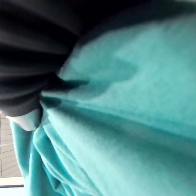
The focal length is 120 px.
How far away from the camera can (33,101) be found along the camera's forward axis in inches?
2.85

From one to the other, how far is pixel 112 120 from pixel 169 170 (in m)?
0.03

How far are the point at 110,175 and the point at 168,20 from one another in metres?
0.07

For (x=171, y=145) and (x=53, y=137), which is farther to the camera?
(x=53, y=137)

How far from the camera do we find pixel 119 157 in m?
0.06

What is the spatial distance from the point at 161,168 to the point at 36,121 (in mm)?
82

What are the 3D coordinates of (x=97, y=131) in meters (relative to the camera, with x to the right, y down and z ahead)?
(0.000, 0.018, 0.065)

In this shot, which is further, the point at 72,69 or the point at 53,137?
the point at 53,137

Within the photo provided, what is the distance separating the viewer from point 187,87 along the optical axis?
4.9 centimetres

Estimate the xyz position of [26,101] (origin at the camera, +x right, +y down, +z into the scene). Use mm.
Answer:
(-42, 2, 69)

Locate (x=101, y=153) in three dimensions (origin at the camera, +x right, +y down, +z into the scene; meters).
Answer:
(0.002, 0.030, 0.066)

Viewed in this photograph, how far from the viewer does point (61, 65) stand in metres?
0.06

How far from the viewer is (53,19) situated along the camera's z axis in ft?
0.14

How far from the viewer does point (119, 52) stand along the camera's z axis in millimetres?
53

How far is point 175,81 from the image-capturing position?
50mm

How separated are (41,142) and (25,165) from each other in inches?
1.34

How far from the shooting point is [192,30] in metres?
0.04

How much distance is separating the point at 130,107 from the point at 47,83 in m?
0.05

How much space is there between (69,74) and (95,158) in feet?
0.16

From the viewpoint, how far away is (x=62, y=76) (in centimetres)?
6.7

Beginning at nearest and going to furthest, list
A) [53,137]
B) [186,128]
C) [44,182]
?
[186,128] → [53,137] → [44,182]

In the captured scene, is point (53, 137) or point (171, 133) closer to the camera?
point (171, 133)

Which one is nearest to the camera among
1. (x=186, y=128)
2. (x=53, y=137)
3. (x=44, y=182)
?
(x=186, y=128)
